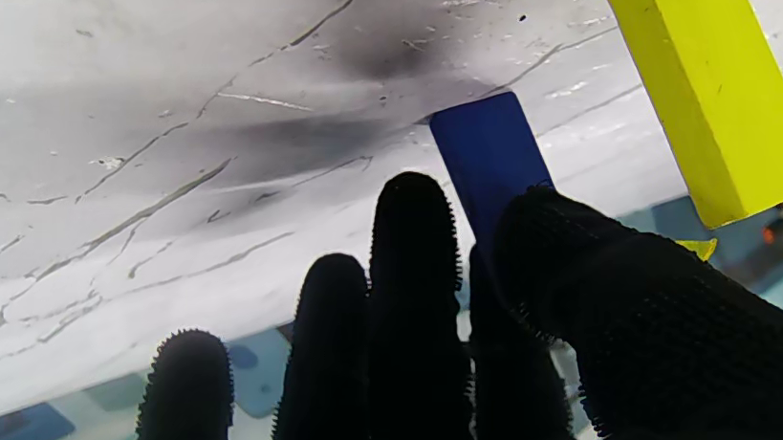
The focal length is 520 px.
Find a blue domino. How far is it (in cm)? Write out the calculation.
Location: (486, 158)
Endpoints: (453, 184), (538, 149)
Apparent size = sqrt((538 - 453)^2 + (184 - 149)^2) = 92 px
True size: about 2.0 cm
Distance from the camera = focal length * true size / apparent size = 520 * 2.0 / 92 = 11.3 cm
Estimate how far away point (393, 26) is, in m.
0.076
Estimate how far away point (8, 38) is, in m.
0.054
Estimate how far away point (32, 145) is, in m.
0.073
